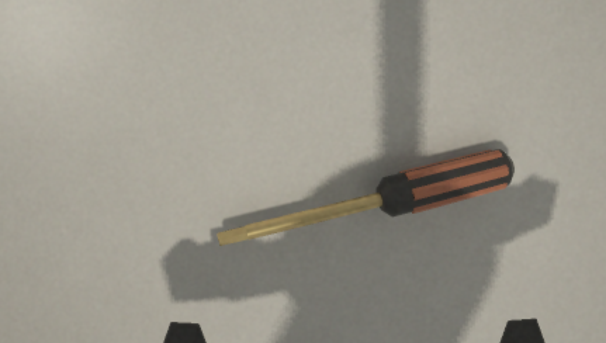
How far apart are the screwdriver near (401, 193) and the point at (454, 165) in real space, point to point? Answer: Approx. 0.9 in.
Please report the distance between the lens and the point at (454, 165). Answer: Approx. 6.9 in.
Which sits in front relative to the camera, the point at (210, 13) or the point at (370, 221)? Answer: The point at (210, 13).
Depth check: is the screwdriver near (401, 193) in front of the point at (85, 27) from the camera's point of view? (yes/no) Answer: No.
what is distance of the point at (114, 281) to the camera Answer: Approx. 7.0 in.
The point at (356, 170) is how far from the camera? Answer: Approx. 7.1 in.
